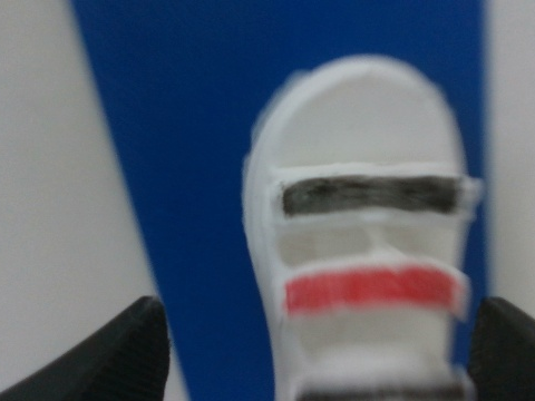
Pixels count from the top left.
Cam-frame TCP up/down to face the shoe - Up.
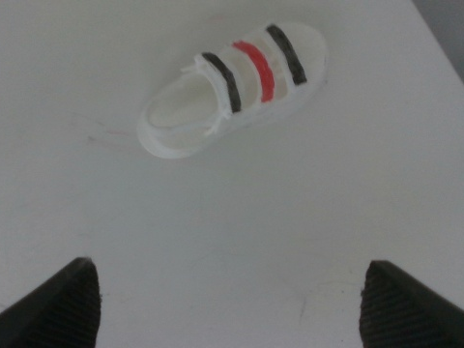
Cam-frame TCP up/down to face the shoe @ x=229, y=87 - Up.
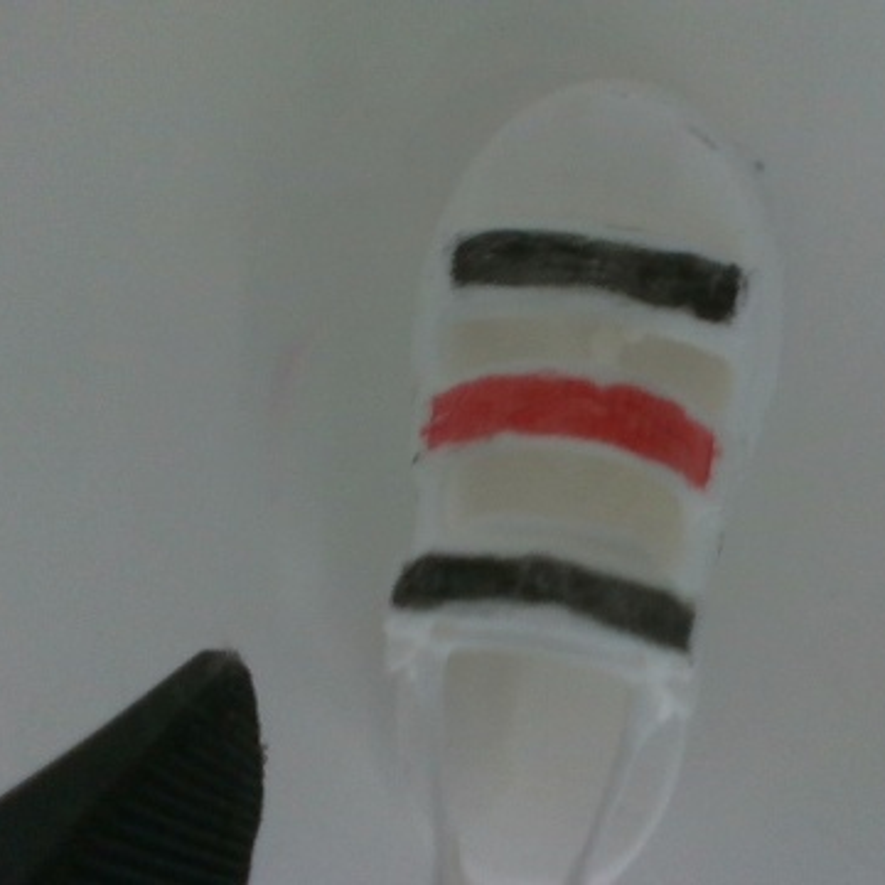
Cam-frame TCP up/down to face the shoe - Up.
